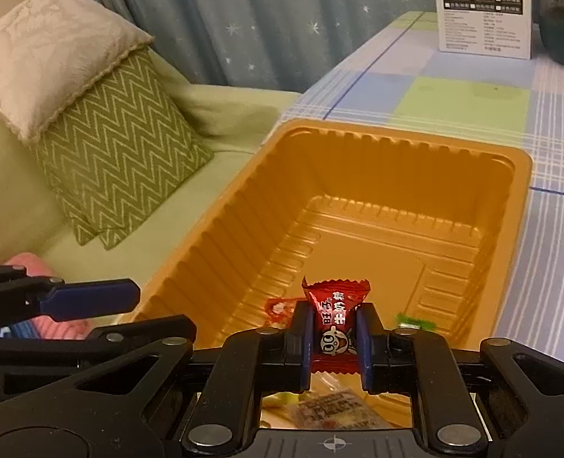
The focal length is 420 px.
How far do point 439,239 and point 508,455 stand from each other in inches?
11.21

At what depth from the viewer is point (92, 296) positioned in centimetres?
19.7

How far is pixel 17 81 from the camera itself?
0.786 metres

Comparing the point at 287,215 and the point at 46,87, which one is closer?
the point at 287,215

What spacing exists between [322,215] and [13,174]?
90.4cm

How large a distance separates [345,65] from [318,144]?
270 millimetres

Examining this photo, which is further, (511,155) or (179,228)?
(179,228)

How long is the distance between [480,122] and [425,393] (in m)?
0.406

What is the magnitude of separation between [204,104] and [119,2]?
47.6 centimetres

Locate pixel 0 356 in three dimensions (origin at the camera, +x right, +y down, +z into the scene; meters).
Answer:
(-0.099, 0.044, 0.119)

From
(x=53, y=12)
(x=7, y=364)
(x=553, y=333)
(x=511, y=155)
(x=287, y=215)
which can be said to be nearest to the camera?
(x=7, y=364)

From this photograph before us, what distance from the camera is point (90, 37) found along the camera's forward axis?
0.878 meters

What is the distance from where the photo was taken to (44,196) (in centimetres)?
100.6

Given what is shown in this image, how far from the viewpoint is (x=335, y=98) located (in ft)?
1.655

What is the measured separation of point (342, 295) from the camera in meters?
0.141

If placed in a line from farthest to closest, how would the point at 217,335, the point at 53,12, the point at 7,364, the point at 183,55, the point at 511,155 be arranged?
1. the point at 183,55
2. the point at 53,12
3. the point at 217,335
4. the point at 511,155
5. the point at 7,364

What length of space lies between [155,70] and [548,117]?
0.951 meters

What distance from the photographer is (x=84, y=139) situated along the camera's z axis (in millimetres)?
906

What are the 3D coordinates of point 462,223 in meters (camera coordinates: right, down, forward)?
(0.143, -0.004, 0.318)

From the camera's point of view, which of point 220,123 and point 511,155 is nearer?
point 511,155

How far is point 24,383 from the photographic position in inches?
4.30

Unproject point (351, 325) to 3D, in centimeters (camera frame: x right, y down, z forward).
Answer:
(2.1, 3.1, 13.0)

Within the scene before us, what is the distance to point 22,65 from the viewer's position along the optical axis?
797 millimetres
